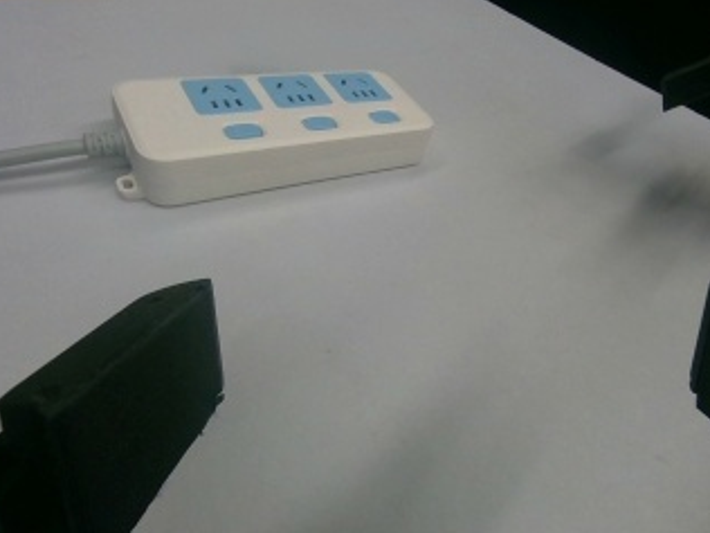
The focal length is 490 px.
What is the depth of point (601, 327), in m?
0.257
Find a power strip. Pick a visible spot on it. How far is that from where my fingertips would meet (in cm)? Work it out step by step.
Where the fingertips would meet: at (452, 295), depth ≈ 11.4 cm
Power strip: at (272, 131), depth ≈ 25.0 cm
Forward = object depth − fingertip depth = 25.0 − 11.4 = 13.6 cm
Right of the fingertips ≈ -8.1 cm
Down from the fingertips ≈ -7.5 cm
Straight-line distance = √(forward² + right² + down²) = √(13.6² + (-8.1)² + (-7.5)²) = 17.5 cm
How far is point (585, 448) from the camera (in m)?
0.203
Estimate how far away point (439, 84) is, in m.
0.403
